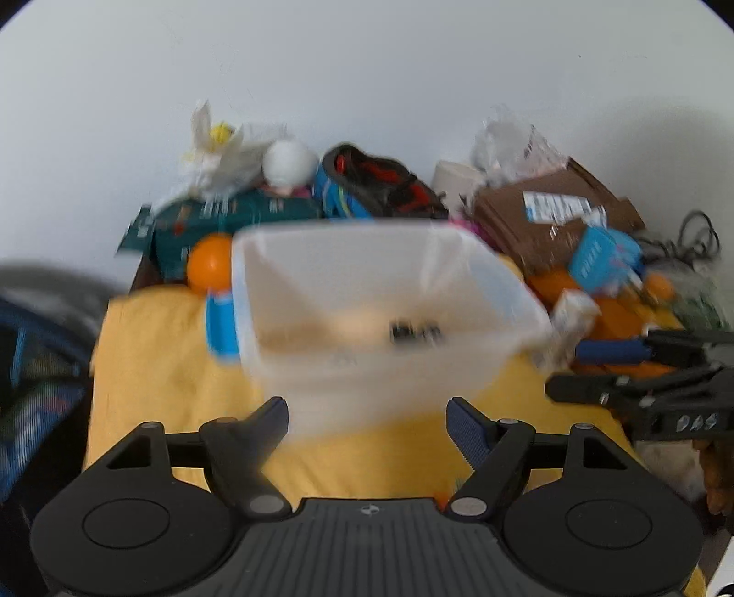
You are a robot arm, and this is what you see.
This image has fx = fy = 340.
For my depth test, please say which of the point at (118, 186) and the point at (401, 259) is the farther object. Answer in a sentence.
Depth comparison of the point at (118, 186) and the point at (401, 259): the farther is the point at (118, 186).
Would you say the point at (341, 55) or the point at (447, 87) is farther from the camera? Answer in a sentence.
Of the point at (341, 55) and the point at (447, 87), the one sitting further away is the point at (447, 87).
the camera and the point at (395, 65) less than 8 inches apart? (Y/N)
N
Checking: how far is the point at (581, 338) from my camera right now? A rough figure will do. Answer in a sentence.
In this image, the depth of the point at (581, 338) is roughly 16 inches.
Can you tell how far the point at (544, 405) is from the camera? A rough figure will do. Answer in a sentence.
Looking through the camera, the point at (544, 405) is about 15 inches away.
